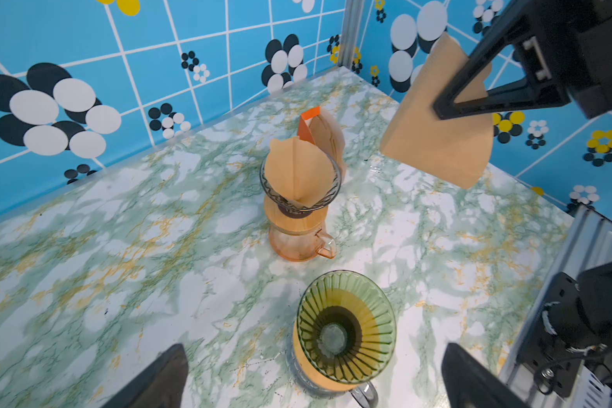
gripper to the empty green ribbed dripper at column 346, row 327: go left or go right?
A) right
B) left

A

Is the gripper going to be short of the empty green ribbed dripper at column 346, row 327 even after moving 11 cm in the direction it points?
A) Yes
B) No

A

